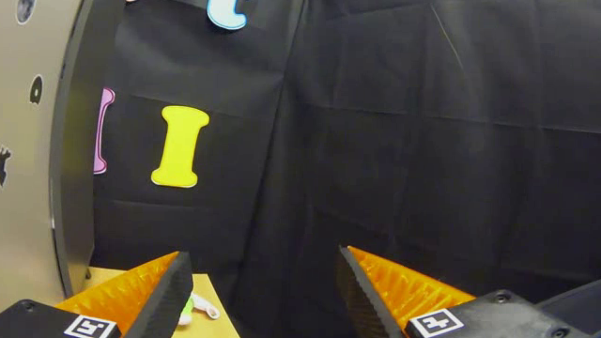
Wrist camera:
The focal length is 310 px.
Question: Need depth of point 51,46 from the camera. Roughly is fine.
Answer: about 24 centimeters

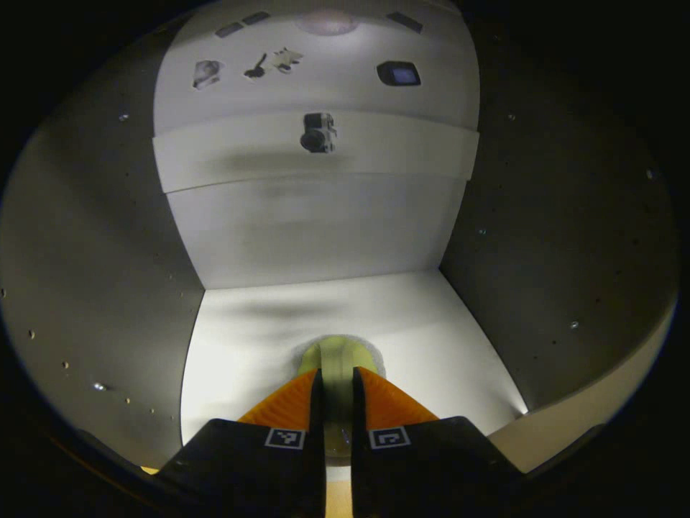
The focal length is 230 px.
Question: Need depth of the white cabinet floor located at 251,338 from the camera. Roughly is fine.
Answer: about 24 centimeters

